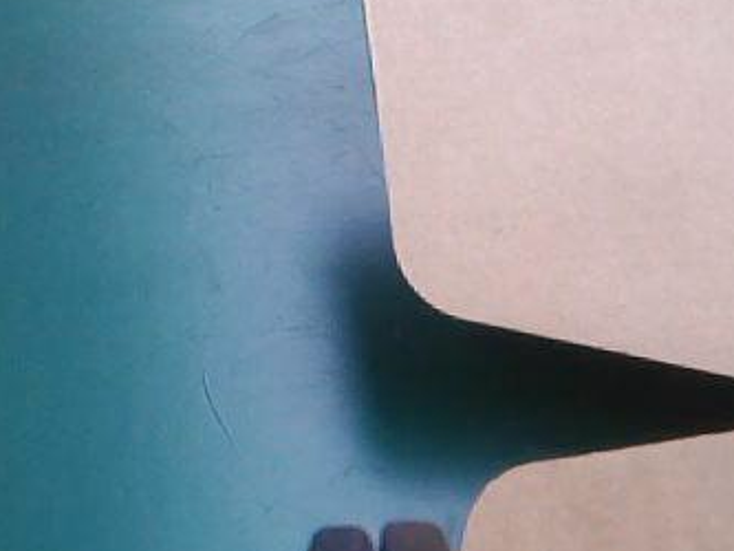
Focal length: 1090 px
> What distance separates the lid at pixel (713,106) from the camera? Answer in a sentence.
From the lens, the lid at pixel (713,106) is about 26.4 cm away.
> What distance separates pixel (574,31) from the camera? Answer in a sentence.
From the lens, pixel (574,31) is about 26.4 cm away.
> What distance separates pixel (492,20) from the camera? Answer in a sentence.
From the lens, pixel (492,20) is about 26.1 cm away.
